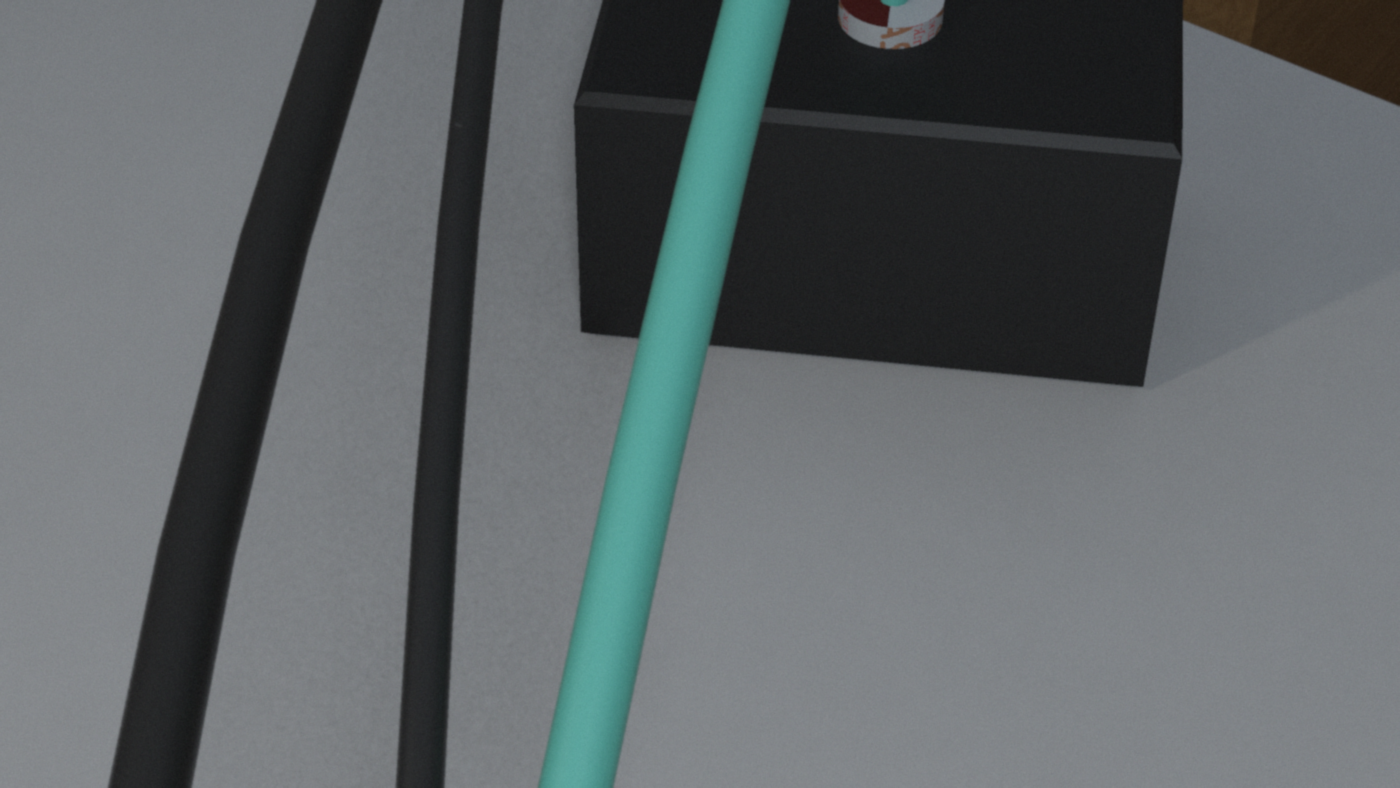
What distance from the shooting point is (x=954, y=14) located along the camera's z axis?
52.5 cm

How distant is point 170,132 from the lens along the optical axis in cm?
59.7

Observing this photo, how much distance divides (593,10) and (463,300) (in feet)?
1.35

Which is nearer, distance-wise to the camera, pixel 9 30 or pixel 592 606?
pixel 592 606

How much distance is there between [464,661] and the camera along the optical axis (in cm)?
48.5

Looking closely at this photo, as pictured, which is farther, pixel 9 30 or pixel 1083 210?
pixel 9 30

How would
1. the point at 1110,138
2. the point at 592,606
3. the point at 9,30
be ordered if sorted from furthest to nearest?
the point at 9,30 → the point at 1110,138 → the point at 592,606

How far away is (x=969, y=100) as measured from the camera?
19.87 inches

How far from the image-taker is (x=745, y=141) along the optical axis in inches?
8.93

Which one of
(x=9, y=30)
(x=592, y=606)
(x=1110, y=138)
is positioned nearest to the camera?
(x=592, y=606)

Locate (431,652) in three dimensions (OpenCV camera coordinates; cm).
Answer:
(-2.1, 2.0, 20.9)

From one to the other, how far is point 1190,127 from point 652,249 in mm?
145

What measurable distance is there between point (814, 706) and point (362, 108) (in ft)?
0.66

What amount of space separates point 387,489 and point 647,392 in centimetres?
30.7

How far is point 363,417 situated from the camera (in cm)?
53.1

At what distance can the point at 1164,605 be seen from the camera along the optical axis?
0.50 metres

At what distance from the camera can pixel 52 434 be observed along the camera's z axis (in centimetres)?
52.7

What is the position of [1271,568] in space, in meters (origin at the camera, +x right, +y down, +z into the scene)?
(0.109, 0.033, 0.503)

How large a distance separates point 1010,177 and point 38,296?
0.676 feet

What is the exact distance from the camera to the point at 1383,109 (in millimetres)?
607

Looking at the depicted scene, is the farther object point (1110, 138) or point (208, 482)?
point (1110, 138)

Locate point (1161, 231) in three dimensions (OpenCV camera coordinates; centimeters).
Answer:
(8.9, -3.1, 50.8)

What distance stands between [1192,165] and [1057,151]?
103mm
